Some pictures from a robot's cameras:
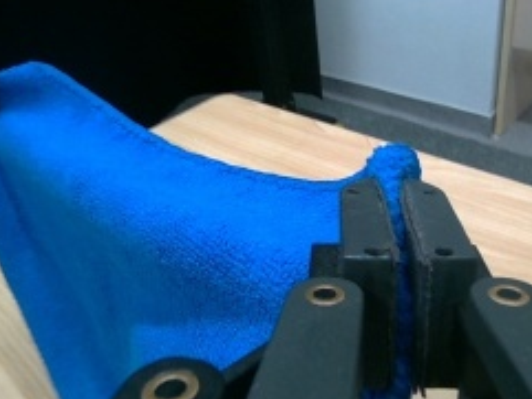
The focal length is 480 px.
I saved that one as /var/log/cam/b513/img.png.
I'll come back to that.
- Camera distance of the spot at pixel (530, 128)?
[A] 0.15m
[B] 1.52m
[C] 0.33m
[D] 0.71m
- B
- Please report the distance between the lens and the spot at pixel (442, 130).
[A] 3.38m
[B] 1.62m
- B
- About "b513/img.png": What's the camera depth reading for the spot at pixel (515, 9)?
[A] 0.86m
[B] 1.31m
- B
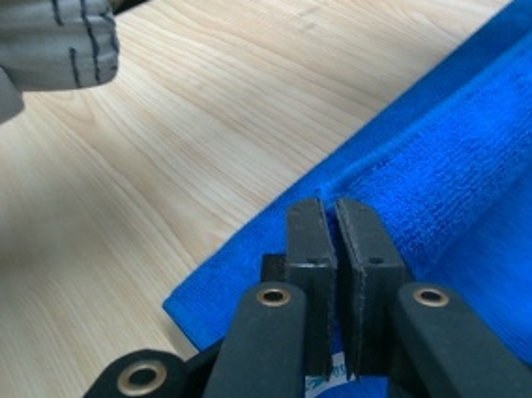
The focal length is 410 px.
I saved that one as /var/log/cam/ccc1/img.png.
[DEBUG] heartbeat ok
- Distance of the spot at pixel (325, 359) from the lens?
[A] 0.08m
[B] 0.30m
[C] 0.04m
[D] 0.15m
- A
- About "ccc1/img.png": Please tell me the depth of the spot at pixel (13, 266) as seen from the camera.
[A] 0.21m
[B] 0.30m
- A
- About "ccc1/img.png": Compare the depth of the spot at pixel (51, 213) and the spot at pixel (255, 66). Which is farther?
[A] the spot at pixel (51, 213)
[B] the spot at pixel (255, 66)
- B
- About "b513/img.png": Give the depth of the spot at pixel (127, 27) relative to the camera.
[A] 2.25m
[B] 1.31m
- B
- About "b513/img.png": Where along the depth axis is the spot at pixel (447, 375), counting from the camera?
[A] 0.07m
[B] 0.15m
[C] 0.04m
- A
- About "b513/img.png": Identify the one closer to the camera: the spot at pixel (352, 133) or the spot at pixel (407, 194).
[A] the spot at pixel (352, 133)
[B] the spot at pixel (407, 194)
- B
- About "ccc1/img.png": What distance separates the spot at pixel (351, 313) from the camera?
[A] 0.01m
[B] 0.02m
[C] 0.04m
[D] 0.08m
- D
